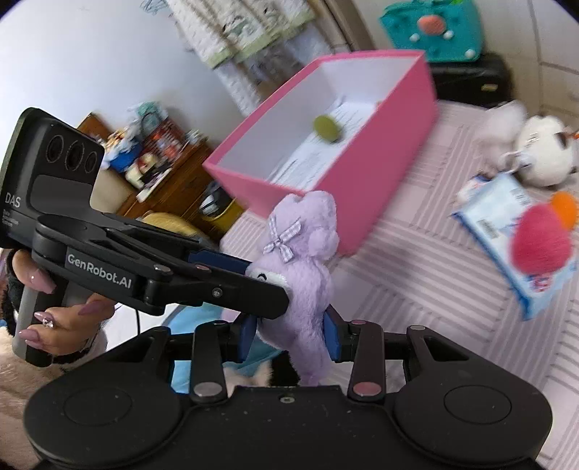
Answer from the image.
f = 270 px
Along the camera's viewing axis, pixel x=364, y=130 is 0.228 meters out.
The range from the camera to pixel x=246, y=35 is 0.848 meters.
Looking through the camera, pixel x=383, y=191 is about 0.286 meters away.
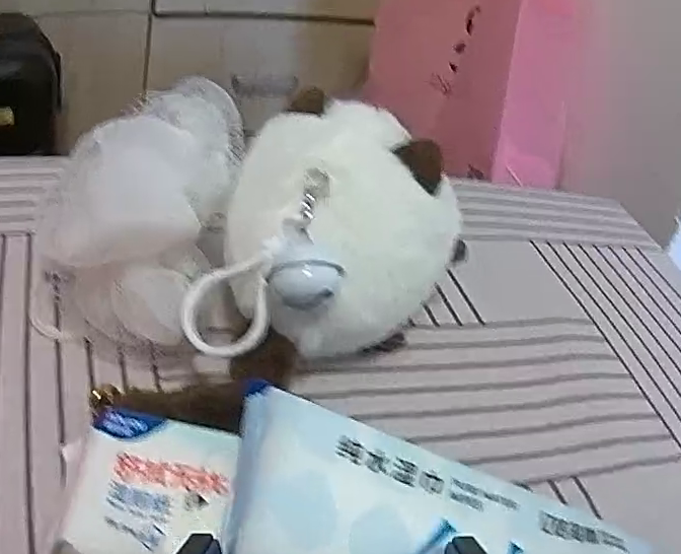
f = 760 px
Along the camera's viewing axis, pixel x=399, y=343 is 0.268 meters out.
The range from the camera to pixel x=634, y=127 is 0.637 meters.
Looking through the camera, pixel x=456, y=432 is about 0.238 meters away.
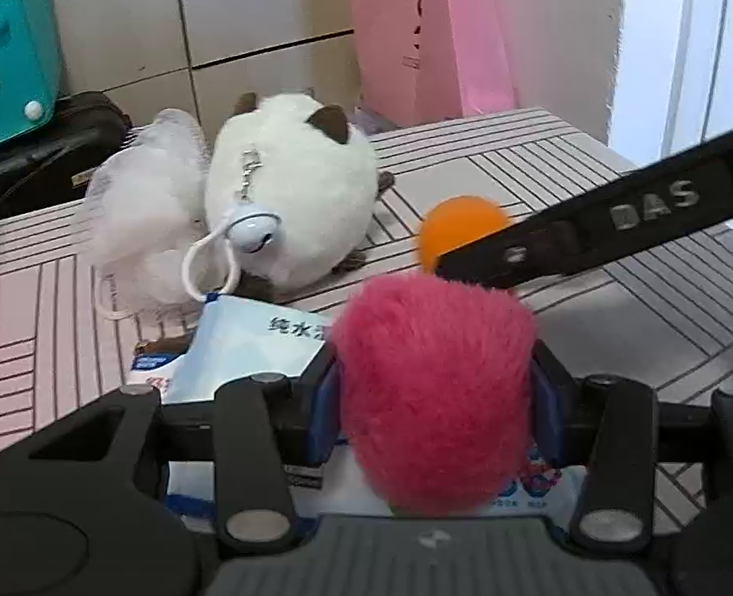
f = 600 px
Along the camera's viewing axis, pixel x=467, y=12 is 0.640 meters out.
The range from the camera to pixel x=106, y=294 is 0.268 meters.
Looking through the camera, pixel x=324, y=312 is about 0.255 meters away.
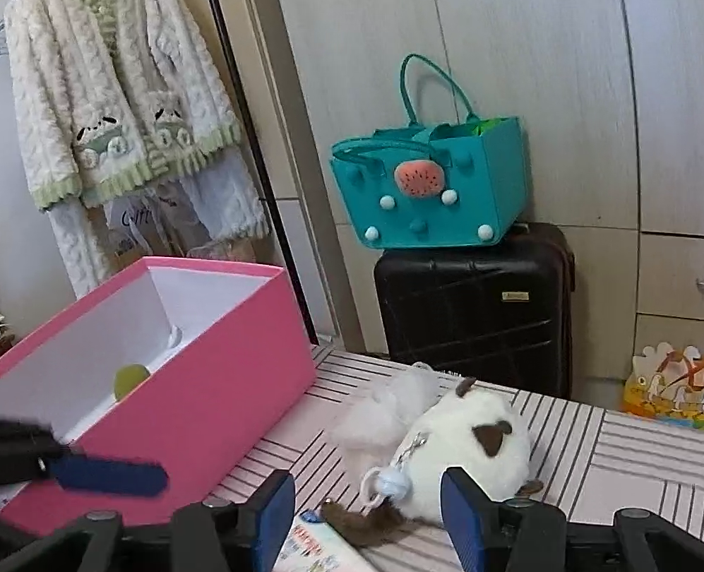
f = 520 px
Along the camera's viewing axis, pixel x=251, y=464 is 0.381 meters out.
The range from the camera to pixel x=428, y=195 is 0.899 meters.
Looking through the camera, pixel x=284, y=171 is about 1.434 meters away.
